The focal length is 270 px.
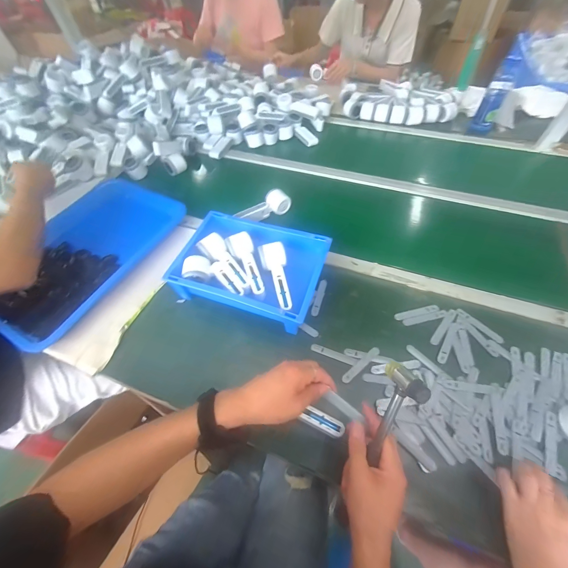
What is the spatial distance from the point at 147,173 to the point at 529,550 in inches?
46.39

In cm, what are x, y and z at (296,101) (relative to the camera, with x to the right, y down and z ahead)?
(4.8, -71.3, 102.2)

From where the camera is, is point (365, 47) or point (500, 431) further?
point (365, 47)

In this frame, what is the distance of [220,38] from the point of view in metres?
1.249

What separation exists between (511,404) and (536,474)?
12.6 centimetres

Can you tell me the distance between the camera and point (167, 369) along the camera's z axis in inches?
23.28

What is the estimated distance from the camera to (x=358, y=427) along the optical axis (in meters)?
0.360

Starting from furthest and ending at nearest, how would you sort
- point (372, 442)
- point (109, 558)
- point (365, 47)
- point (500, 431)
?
point (365, 47) → point (109, 558) → point (500, 431) → point (372, 442)

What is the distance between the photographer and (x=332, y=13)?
49.32 inches

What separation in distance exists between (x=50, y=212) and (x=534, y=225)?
141.7 centimetres

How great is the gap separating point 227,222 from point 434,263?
83.0 cm

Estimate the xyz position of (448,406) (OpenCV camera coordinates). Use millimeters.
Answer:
(282, 210, 457)

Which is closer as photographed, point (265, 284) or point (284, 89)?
point (265, 284)

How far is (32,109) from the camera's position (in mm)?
895

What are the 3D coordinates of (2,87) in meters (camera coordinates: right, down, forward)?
(-0.943, -0.658, 0.883)

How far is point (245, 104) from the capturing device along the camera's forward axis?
96.3cm

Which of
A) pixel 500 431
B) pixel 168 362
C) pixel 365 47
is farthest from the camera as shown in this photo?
pixel 365 47

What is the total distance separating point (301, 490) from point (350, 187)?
2.314 feet

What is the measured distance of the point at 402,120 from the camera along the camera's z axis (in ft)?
3.291

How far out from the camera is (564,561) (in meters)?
0.322

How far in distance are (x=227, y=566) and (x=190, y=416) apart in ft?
1.116

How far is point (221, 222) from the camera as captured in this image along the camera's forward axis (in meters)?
0.614

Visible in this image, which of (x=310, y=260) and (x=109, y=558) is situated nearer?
(x=310, y=260)
